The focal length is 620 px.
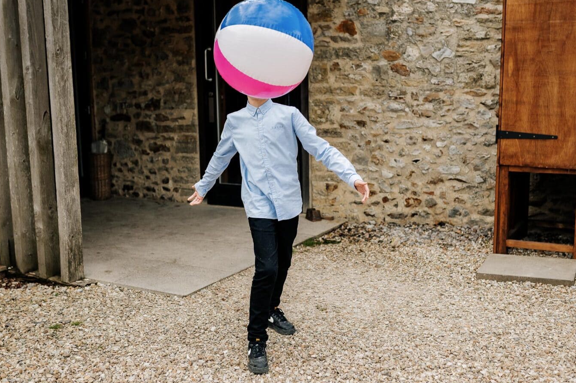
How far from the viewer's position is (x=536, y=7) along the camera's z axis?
4374mm

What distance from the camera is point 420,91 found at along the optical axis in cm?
563

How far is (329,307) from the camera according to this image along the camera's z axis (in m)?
3.81

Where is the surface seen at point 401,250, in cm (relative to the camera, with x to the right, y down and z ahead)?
(93, 48, 514)

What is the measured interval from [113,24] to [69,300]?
13.6 feet

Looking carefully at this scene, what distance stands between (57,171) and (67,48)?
0.80 meters

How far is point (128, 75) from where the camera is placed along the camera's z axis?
709cm

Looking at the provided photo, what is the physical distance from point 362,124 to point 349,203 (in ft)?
2.56

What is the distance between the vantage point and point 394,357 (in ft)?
10.1

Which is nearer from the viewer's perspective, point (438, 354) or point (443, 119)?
point (438, 354)

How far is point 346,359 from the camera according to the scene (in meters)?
3.05

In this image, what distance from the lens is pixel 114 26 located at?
7085 millimetres

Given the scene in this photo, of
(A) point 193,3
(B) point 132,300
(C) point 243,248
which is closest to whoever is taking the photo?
(B) point 132,300

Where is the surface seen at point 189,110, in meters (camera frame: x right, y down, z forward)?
(-1.06, -0.88, 6.74)

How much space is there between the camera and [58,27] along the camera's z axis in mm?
3923

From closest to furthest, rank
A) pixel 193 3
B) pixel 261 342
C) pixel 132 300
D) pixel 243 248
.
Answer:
pixel 261 342 < pixel 132 300 < pixel 243 248 < pixel 193 3

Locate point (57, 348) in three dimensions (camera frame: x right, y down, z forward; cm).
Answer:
(-120, 82, 322)

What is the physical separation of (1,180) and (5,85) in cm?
67

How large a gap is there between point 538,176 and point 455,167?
68cm

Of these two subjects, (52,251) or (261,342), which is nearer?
(261,342)

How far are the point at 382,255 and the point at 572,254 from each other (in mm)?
1410

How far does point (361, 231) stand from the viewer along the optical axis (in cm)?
575
